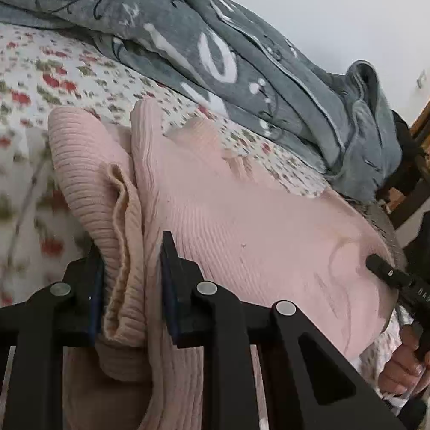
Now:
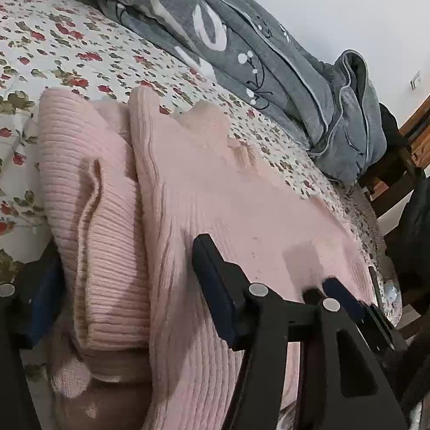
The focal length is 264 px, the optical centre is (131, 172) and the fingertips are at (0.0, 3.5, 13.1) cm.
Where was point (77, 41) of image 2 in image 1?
[69, 95]
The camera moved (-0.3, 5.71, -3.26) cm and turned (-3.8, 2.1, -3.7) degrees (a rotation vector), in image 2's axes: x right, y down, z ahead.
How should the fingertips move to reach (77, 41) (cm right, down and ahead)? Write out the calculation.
In image 1: (69, 95)
Lens distortion: too large to triangulate
Depth: about 28.9 cm
Right of the camera: about -6.6 cm
Down from the camera: about -16.0 cm
Offset = (right, down, depth) - fingertips = (-6.6, -16.0, 28.9) - (0.0, 3.5, 13.1) = (-6.6, -19.5, 15.8) cm
Would the fingertips close on that exact spot? no
